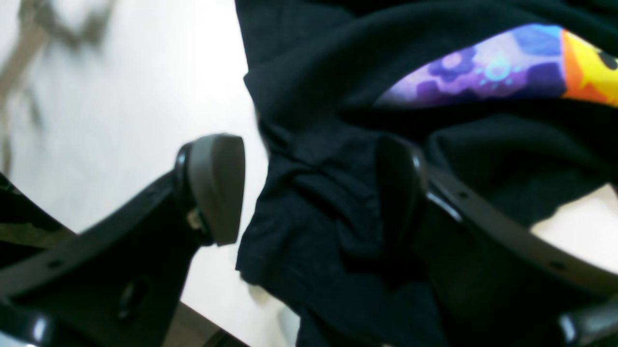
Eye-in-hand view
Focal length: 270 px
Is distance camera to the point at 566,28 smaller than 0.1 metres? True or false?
False
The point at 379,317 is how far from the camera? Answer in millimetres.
Roughly 163 millimetres
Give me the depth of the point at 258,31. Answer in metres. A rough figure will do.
Roughly 0.19 metres
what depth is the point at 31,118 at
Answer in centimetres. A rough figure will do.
Roughly 20 centimetres
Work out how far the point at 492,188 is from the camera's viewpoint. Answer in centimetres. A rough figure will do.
Roughly 16 centimetres
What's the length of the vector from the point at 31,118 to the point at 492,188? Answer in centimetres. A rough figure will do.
Roughly 34 centimetres
